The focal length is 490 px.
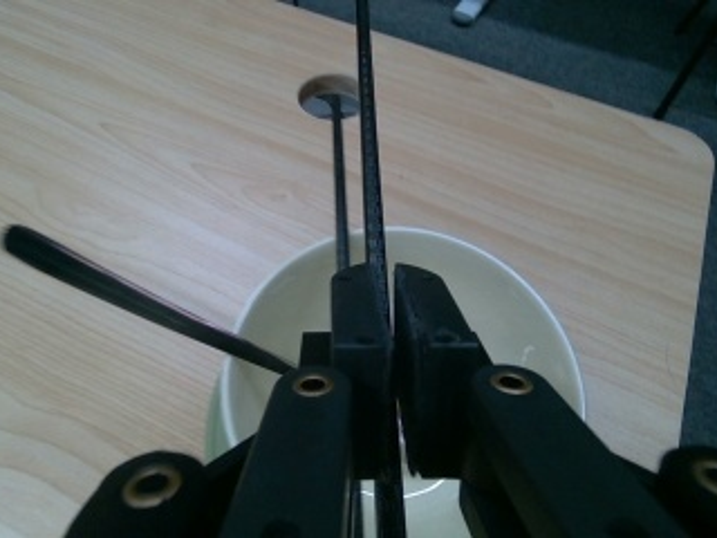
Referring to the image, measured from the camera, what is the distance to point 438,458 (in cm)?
7.7

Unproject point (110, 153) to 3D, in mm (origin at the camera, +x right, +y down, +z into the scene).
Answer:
(-158, -73, 303)

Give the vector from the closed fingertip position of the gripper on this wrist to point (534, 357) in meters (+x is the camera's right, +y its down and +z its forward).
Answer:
(0.061, 0.027, 0.072)

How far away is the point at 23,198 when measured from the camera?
0.281m

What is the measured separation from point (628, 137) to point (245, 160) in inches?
10.15

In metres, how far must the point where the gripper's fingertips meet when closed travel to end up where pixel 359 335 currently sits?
0.036

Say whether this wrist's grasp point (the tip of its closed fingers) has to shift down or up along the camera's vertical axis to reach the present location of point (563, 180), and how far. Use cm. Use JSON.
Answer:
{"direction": "up", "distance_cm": 6.2}

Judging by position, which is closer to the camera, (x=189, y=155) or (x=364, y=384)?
(x=364, y=384)

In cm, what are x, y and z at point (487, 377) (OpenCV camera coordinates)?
(1.8, 1.6, 7.1)

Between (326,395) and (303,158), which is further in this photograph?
(303,158)

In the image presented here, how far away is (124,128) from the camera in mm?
316

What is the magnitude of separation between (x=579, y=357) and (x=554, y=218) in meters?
0.088

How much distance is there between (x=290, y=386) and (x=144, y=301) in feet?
0.312

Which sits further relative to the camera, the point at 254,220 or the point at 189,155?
the point at 189,155

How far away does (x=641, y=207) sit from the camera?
30.3 centimetres

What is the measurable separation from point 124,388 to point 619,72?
5.287 ft

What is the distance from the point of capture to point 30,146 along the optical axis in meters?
0.303

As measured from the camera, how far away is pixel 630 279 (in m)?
0.274

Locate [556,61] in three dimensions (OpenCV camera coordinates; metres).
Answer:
(0.583, -0.611, 1.448)

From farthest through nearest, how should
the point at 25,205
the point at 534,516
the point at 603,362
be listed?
the point at 25,205 → the point at 603,362 → the point at 534,516

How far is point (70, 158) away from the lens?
0.300 meters

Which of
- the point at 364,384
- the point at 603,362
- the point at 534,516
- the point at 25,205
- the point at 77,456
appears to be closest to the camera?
the point at 534,516

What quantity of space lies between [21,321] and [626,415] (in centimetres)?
30.1

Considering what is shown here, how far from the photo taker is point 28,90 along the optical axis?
1.085ft

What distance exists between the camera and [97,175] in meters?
0.293

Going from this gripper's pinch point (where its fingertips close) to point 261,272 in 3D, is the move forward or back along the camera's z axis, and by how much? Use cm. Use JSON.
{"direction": "forward", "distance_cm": 15.1}

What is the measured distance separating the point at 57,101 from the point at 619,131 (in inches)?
15.25
